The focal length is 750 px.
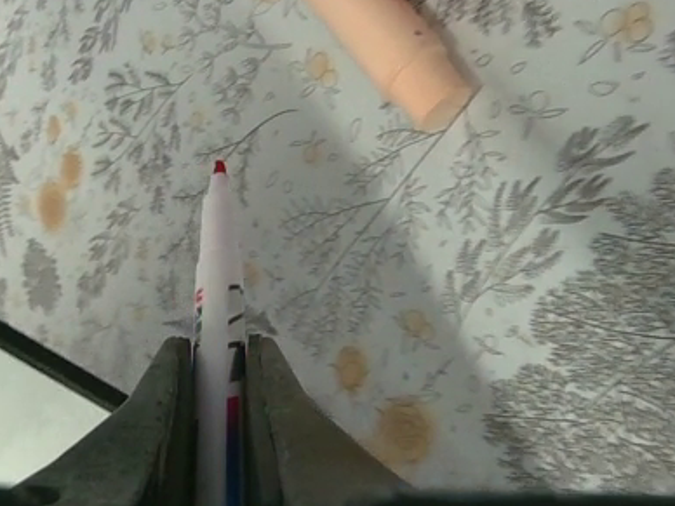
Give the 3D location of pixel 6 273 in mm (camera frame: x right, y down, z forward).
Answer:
(-275, 17, 593)

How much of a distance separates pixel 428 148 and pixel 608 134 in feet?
0.242

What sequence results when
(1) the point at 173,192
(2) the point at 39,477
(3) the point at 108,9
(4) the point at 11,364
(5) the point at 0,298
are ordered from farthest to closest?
(5) the point at 0,298
(3) the point at 108,9
(1) the point at 173,192
(4) the point at 11,364
(2) the point at 39,477

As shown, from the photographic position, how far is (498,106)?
311mm

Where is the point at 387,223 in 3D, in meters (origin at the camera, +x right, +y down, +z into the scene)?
(0.021, -0.013, 0.349)

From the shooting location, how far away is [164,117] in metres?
0.447

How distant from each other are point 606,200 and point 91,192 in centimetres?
34.2

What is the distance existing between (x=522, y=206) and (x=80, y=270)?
33.1 cm

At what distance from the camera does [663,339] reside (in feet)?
0.915

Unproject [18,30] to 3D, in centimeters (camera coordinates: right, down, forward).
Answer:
(-24.8, -17.4, 55.6)

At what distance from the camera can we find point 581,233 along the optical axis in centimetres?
29.4

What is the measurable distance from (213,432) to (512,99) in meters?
0.230

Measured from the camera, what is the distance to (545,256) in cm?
30.4

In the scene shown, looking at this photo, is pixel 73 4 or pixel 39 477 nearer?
pixel 39 477

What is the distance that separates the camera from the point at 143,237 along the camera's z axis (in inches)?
18.44

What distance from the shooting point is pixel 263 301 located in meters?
0.403

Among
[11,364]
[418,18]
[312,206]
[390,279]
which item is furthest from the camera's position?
[312,206]

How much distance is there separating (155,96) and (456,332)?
239mm

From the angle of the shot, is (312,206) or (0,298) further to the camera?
(0,298)

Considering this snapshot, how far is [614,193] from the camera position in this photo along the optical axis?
0.286 metres

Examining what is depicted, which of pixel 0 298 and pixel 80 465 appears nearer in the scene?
pixel 80 465

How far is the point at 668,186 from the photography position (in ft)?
0.902

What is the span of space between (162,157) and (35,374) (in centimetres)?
27.2
